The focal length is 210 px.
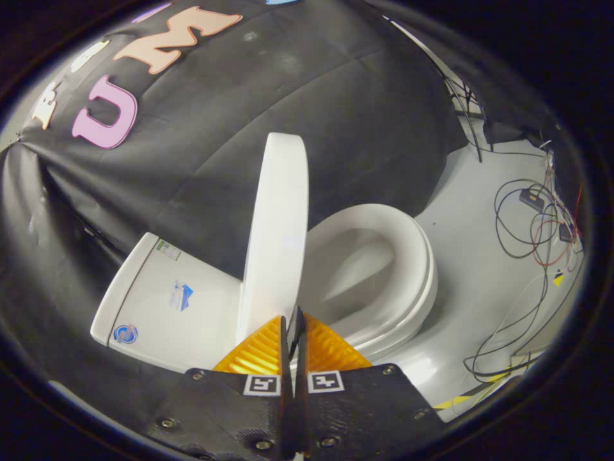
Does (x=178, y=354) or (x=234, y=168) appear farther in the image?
(x=234, y=168)

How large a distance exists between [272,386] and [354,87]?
0.653 m

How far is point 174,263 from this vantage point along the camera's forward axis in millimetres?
425

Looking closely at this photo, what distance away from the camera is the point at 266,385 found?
6.0cm

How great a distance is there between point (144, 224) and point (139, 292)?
0.407m

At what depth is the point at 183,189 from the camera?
0.556 m

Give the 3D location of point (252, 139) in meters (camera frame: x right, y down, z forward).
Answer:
(-0.139, -0.281, 0.500)

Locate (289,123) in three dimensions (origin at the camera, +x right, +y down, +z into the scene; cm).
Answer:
(-4.0, -32.0, 48.3)

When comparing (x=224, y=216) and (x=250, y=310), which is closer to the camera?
(x=250, y=310)

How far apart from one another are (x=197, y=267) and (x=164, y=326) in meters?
0.203

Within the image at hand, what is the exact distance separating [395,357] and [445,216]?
0.522 meters

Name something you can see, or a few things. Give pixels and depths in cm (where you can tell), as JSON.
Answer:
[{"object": "yellow-and-black tape strip", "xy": [461, 399]}, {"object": "tank", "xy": [155, 301], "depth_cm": 32.2}, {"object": "seat ring", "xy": [404, 269]}, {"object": "black cloth wall", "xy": [231, 115], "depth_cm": 44.9}, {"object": "pale floor", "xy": [474, 211]}]

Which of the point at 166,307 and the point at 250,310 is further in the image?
the point at 166,307

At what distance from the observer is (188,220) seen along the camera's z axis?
2.068ft

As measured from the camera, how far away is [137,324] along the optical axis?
25.9 cm

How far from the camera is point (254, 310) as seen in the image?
127 mm

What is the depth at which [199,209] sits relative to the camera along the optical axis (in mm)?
612

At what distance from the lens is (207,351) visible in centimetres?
33.3
